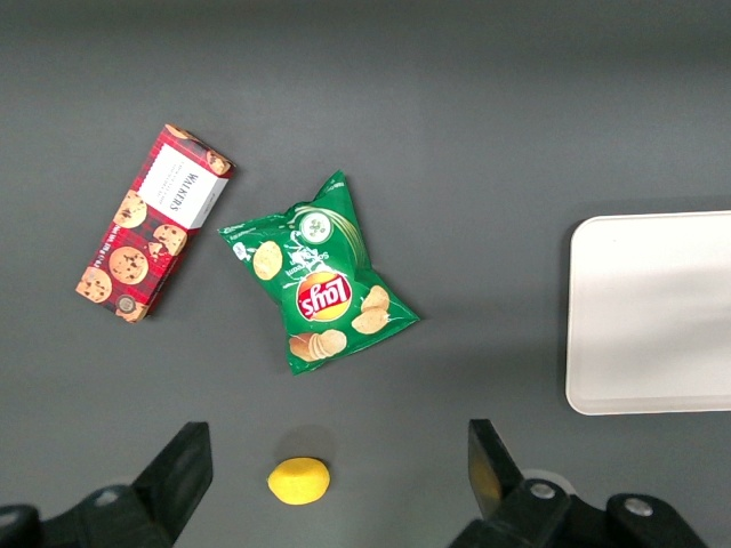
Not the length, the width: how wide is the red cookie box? 0.08 m.
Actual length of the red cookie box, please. 0.22 m.
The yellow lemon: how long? 0.08 m.
